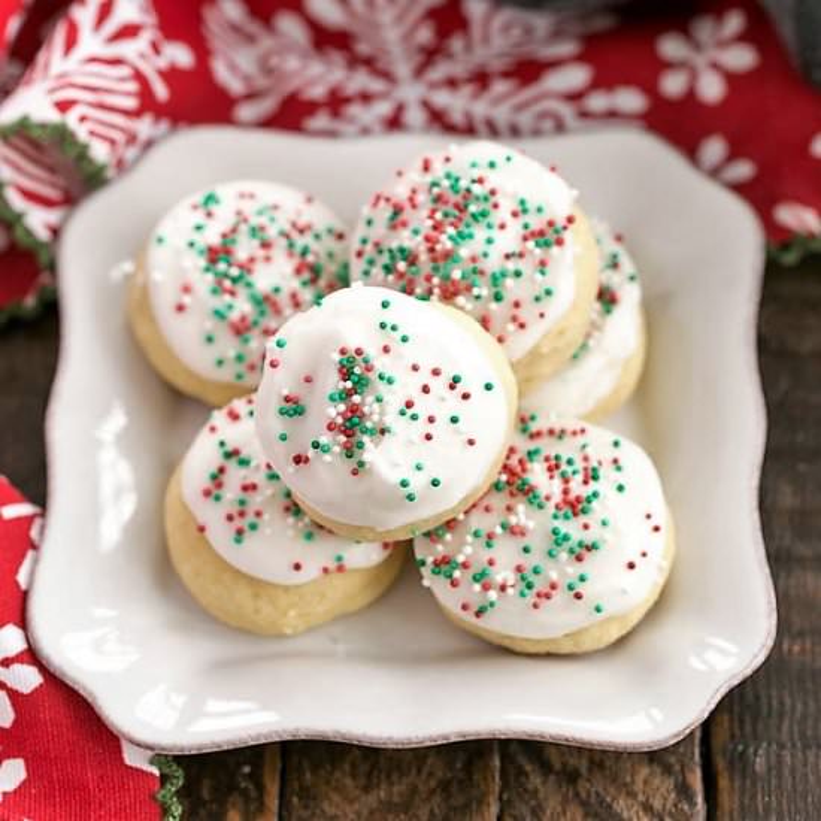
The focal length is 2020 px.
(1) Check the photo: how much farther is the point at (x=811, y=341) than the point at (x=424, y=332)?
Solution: That's about 9.0 centimeters.
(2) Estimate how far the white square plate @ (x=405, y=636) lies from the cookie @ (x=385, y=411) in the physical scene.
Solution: Around 7.4 centimeters.
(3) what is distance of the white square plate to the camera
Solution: Depth: 46.4 centimeters.
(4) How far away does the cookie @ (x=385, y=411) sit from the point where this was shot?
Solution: I'd estimate 41.2 centimeters.
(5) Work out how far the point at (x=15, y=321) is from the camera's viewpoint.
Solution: I'd estimate 51.8 centimeters.
